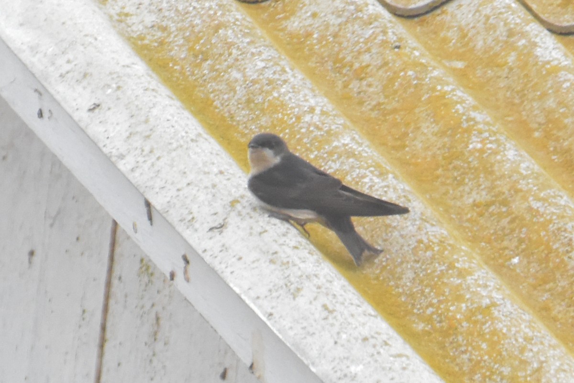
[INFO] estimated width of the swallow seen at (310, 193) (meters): 0.04
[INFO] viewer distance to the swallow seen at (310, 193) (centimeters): 77
